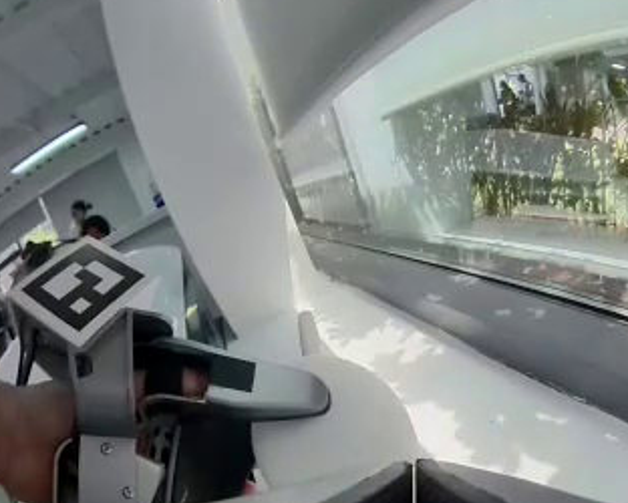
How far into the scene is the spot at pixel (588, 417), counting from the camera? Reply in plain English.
It's roughly 0.159 m from the lens.

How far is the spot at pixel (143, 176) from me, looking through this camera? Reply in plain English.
Looks like 1.662 m.

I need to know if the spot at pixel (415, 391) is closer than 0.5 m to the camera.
yes

